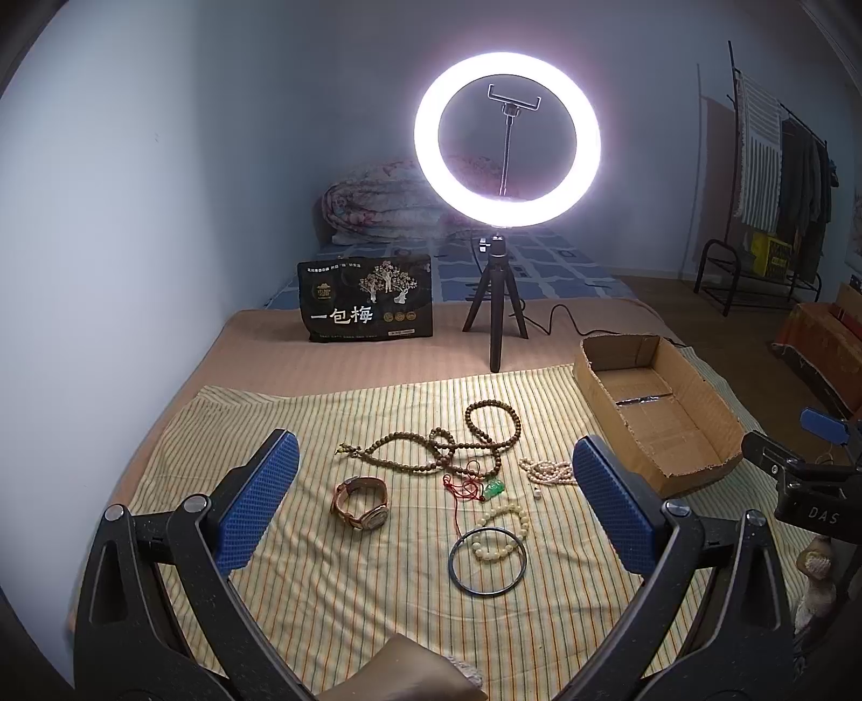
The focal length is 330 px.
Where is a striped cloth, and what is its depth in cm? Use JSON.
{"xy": [324, 567], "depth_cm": 25.1}
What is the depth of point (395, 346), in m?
0.582
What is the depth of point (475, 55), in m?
0.308
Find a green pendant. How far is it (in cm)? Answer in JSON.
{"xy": [488, 488], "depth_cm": 32.6}
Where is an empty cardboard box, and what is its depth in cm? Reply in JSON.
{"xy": [658, 410], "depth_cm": 39.5}
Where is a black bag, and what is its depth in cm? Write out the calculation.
Pixel: (369, 305)
Edges: (299, 302), (431, 295)
Size in pixels = sqrt((431 - 299)**2 + (302 - 295)**2) = 132 px
Physical size ~ 23.7 cm
Distance from the camera = focal length * physical size / size in pixels = 330 * 23.7 / 132 = 59.2 cm
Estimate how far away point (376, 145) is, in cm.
132.0
